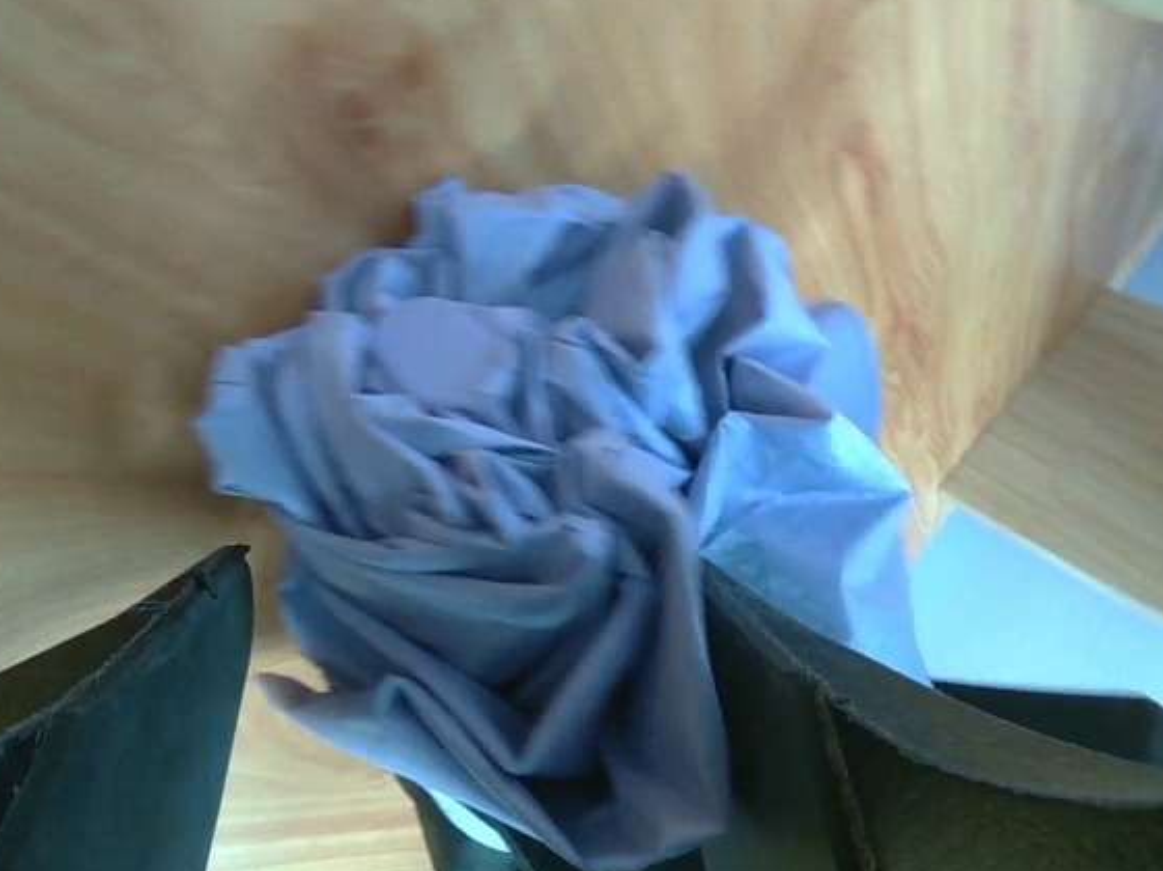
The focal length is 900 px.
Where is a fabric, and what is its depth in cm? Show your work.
Position in the image: (562, 409)
Edge pixels: (482, 194), (662, 859)
Size in the image = sqrt((662 - 482)^2 + (859 - 194)^2) = 689 px
Physical size ≈ 9.9 cm
Depth = focal length * physical size / size in the image = 900 * 9.9 / 689 = 12.9 cm
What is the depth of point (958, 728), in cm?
7.9
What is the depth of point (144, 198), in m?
0.113
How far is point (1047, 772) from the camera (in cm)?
6.4
